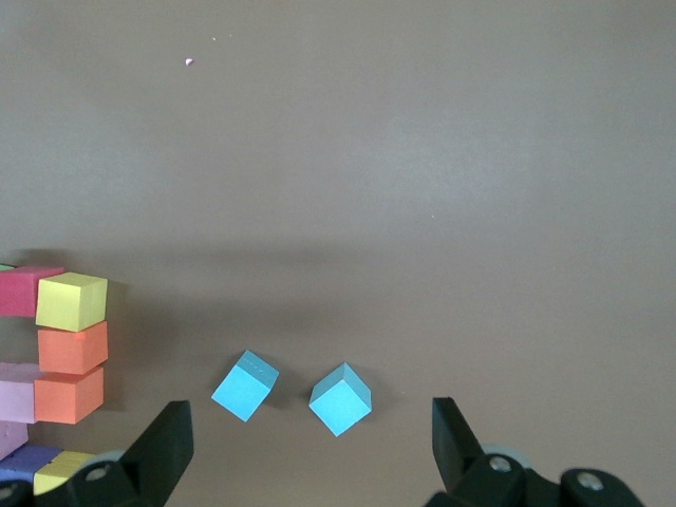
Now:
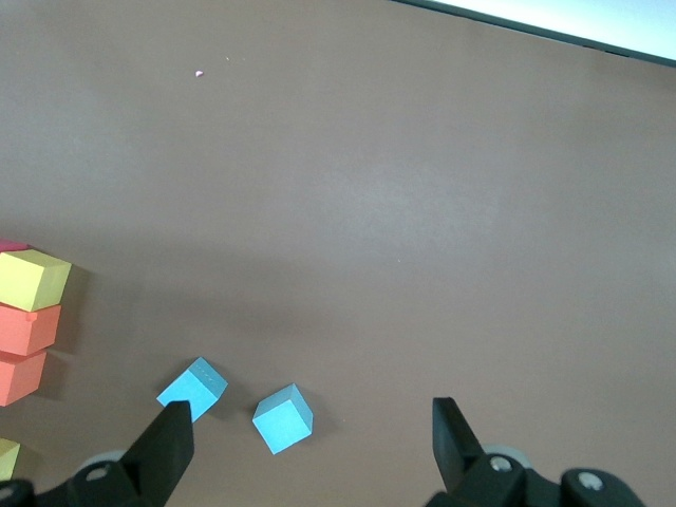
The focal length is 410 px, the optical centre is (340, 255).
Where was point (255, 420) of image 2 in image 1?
[311, 405]
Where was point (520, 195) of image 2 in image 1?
[557, 119]
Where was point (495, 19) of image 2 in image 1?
out of view
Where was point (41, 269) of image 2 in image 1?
[78, 290]
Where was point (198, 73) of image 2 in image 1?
[187, 61]
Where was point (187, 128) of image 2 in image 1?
[188, 121]
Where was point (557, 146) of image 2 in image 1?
[593, 53]
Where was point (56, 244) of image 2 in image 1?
[89, 263]
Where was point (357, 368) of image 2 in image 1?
[408, 336]
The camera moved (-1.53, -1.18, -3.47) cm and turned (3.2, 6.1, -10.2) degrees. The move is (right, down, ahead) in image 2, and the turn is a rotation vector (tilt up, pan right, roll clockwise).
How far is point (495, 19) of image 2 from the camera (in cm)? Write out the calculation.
Match in image 1: out of view, so can't triangulate
Depth ≈ 58.5 cm
